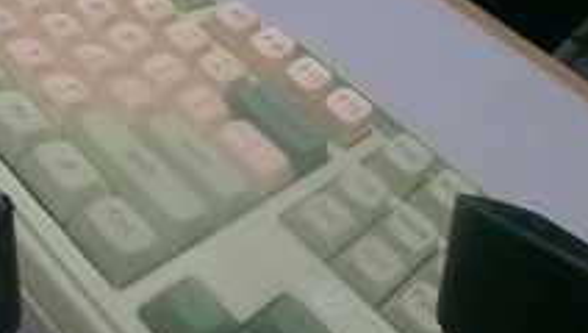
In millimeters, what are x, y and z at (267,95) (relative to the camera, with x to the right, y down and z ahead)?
(-10, -24, 211)

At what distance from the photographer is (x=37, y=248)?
144mm

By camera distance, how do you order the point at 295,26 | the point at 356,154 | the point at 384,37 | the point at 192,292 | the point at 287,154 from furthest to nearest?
the point at 384,37
the point at 295,26
the point at 356,154
the point at 287,154
the point at 192,292

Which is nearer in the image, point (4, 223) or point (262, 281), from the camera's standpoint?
point (4, 223)

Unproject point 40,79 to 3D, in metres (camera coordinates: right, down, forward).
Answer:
(-0.077, -0.027, 0.175)

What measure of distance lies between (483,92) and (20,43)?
0.274 m

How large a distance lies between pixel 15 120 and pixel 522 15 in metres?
1.714

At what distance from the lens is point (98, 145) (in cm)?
16.6

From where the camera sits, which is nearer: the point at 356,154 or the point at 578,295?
the point at 578,295

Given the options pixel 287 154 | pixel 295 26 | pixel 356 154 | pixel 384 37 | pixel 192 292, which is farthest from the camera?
pixel 384 37

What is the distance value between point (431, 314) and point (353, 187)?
0.147 feet

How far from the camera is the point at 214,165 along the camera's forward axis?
0.180 m

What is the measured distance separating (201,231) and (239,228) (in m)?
0.014

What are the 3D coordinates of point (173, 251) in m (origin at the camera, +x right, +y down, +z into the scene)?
(-0.032, 0.023, 0.157)

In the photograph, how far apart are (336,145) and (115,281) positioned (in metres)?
0.101

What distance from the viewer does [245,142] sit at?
0.630 ft

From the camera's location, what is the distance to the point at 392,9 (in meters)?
0.414

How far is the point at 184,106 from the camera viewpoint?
0.638ft

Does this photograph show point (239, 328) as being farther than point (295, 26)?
No

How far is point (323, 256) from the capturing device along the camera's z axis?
17.9 cm

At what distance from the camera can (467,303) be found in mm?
98

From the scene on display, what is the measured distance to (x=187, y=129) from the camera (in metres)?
0.186

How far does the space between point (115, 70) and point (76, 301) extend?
84 mm
